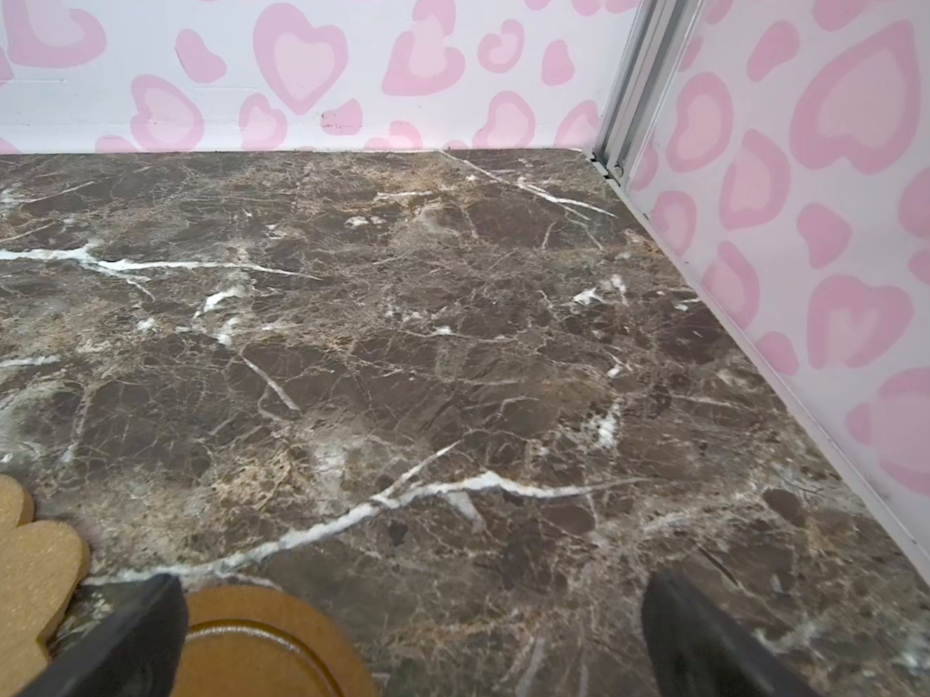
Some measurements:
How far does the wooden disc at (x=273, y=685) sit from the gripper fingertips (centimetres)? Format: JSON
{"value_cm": 8.5}

